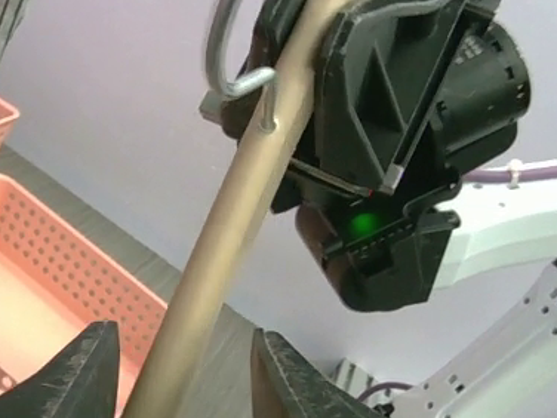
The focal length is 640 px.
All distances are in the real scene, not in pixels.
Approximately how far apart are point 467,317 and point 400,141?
0.676 metres

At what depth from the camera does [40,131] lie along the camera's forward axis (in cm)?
93.2

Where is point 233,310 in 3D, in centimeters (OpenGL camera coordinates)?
(-6.3, -13.8, -86.3)

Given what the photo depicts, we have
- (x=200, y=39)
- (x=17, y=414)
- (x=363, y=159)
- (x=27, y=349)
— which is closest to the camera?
(x=17, y=414)

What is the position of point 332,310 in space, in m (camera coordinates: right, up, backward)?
(0.073, -0.143, -0.906)

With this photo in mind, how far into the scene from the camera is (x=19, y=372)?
0.562m

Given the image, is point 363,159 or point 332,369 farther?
point 332,369

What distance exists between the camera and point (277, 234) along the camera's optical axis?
2.923 feet

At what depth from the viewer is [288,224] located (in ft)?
2.898

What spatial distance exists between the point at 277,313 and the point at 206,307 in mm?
788

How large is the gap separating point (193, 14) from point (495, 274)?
505 mm

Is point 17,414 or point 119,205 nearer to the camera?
point 17,414

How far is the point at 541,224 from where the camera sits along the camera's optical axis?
1.348 feet

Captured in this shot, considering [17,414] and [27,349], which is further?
[27,349]

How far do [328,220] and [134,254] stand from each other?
54.2cm

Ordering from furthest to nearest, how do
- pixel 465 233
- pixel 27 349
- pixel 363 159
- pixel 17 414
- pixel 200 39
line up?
pixel 200 39 → pixel 27 349 → pixel 465 233 → pixel 363 159 → pixel 17 414

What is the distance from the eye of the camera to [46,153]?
0.938 m

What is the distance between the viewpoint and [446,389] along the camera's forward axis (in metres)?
0.545

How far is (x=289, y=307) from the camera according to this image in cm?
91.5

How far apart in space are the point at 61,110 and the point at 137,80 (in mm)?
131

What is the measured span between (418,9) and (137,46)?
28.19 inches

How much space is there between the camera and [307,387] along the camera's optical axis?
10.1cm

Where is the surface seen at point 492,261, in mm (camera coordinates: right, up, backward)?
(127, -33, -404)
